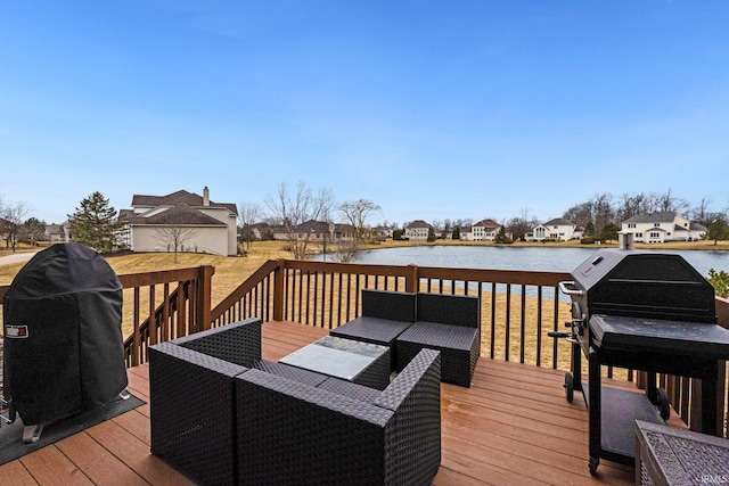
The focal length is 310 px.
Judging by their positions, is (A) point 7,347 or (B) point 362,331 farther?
(B) point 362,331

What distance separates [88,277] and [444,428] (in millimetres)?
2370

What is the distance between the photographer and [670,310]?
4.89 feet

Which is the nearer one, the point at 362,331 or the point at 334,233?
the point at 362,331

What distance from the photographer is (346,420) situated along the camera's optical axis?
3.28ft

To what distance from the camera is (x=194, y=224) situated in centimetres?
2169

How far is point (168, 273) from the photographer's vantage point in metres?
2.90

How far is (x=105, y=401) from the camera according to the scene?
6.23ft

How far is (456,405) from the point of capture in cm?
219

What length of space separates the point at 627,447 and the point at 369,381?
1.42 m

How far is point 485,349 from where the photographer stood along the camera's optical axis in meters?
6.08

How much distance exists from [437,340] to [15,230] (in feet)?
46.3

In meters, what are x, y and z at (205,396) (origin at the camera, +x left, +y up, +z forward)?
(0.71, -0.68, 1.38)

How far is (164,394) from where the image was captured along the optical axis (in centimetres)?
154

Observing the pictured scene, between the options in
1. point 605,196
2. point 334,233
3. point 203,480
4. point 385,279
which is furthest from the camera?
point 334,233

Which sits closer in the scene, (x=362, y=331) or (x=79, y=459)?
(x=79, y=459)

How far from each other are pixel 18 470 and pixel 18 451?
0.66 ft

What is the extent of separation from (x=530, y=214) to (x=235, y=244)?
20.7 m

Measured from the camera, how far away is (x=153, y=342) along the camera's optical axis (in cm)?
306

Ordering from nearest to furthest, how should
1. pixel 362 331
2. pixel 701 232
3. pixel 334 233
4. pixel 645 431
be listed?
pixel 645 431 → pixel 362 331 → pixel 701 232 → pixel 334 233

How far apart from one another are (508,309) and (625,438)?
1495 millimetres

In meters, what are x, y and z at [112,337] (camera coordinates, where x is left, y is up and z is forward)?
(1.58, -0.59, 1.94)

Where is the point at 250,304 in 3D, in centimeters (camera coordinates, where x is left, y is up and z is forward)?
(161, -86, 434)
